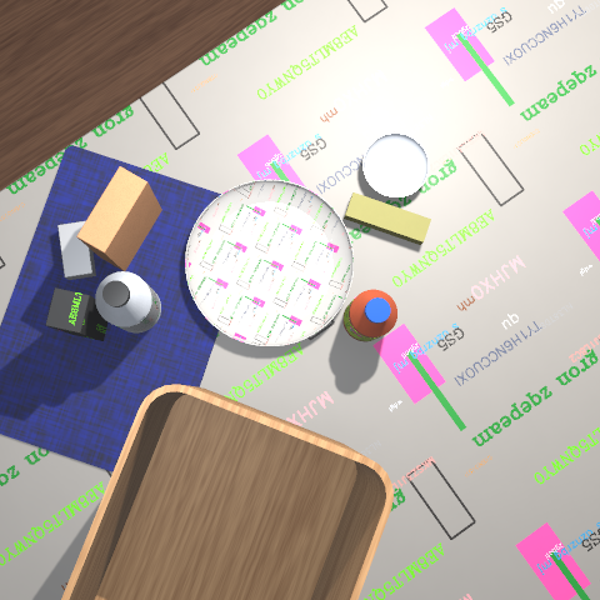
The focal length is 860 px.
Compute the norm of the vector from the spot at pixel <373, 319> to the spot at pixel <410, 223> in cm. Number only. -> 19
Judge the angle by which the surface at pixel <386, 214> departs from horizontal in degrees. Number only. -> 0
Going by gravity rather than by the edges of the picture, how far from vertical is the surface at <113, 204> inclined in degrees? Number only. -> 90
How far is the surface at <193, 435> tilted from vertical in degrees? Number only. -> 90
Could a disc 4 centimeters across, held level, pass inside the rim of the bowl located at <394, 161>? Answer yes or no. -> yes
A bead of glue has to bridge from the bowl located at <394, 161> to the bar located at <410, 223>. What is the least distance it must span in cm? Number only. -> 1
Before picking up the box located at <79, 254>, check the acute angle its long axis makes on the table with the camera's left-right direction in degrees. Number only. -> 81
